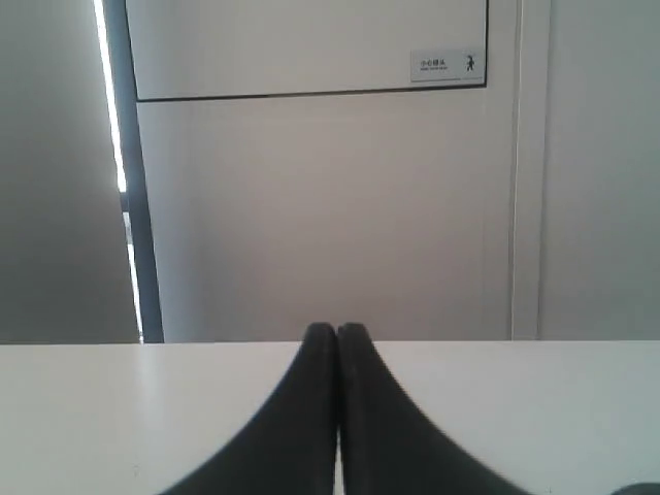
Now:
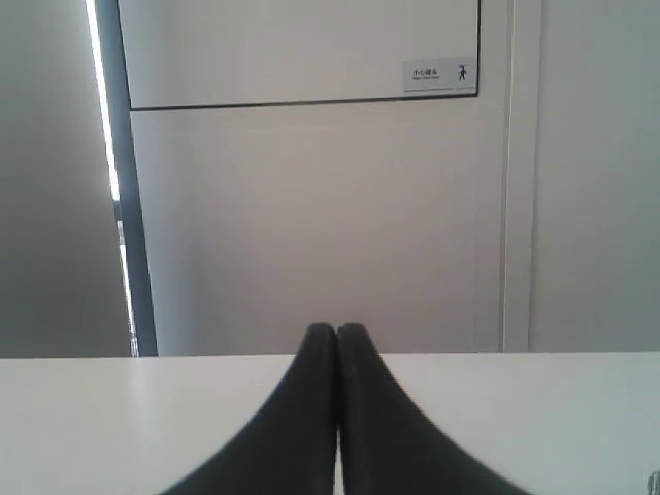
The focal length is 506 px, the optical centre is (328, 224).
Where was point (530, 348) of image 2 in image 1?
[538, 341]
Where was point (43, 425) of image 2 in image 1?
[49, 410]
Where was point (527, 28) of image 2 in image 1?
[536, 17]
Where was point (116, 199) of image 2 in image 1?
[122, 191]
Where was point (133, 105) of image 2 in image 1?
[140, 96]
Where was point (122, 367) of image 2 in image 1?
[127, 354]
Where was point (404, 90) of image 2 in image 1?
[412, 80]
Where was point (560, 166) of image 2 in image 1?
[569, 157]
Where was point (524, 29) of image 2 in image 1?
[533, 18]
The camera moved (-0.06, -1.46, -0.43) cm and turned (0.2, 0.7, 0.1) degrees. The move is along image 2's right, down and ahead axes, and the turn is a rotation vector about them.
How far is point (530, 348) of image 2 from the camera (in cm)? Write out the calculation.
Match in image 1: (538, 341)
Lens distortion: small
With the camera's turn undone = (538, 341) rotated by (-0.2, -0.7, -0.1) degrees = (531, 342)
Disparity in y = 342 - 348 = -6 px, too small to triangulate
Depth by eye ≈ 119.2 cm
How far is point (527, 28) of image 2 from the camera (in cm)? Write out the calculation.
Match in image 1: (536, 17)
Lens distortion: small
With the camera's turn undone = (536, 17) rotated by (-0.2, -0.7, -0.1) degrees = (528, 20)
Disparity in y = 20 - 28 = -8 px, too small to triangulate
Depth by eye ≈ 105.2 cm
